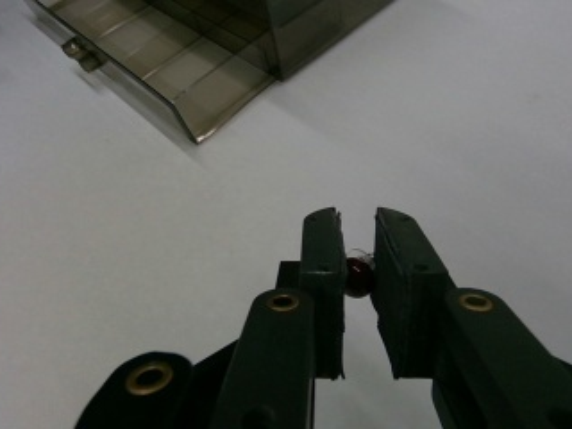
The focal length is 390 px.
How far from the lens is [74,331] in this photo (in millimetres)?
177

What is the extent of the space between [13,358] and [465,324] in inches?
7.46

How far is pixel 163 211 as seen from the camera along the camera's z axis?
20.5 centimetres

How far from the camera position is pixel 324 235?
0.286ft

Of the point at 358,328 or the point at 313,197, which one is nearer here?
the point at 358,328

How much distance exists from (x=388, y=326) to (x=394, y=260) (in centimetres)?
1.5

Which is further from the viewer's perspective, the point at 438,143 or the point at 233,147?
the point at 233,147

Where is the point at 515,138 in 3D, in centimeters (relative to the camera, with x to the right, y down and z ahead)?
(11.9, -4.0, 19.1)

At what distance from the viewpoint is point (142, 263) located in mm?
190

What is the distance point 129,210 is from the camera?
209 millimetres

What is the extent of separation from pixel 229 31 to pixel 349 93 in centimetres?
8.8

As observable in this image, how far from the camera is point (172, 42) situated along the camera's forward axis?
11.25 inches

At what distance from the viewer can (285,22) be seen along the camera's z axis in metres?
0.212

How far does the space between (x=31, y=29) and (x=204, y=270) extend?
0.284 meters

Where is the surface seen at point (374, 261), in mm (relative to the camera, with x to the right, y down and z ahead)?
(22, 12, 93)

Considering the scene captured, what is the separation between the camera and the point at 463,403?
0.060m

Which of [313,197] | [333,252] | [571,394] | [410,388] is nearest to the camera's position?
[571,394]
